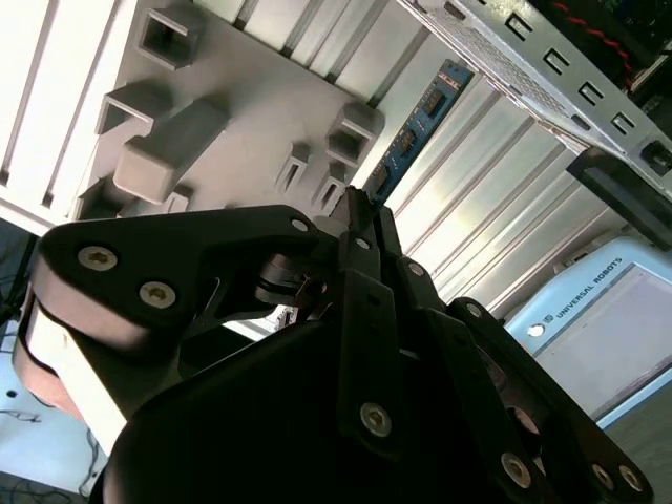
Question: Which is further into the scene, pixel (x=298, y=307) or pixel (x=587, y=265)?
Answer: pixel (x=587, y=265)

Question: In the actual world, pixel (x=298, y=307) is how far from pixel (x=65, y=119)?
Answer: ~34.7cm

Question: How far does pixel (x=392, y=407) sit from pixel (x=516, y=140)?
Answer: ~34.5cm

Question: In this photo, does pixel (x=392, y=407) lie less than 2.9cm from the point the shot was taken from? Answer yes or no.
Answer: no

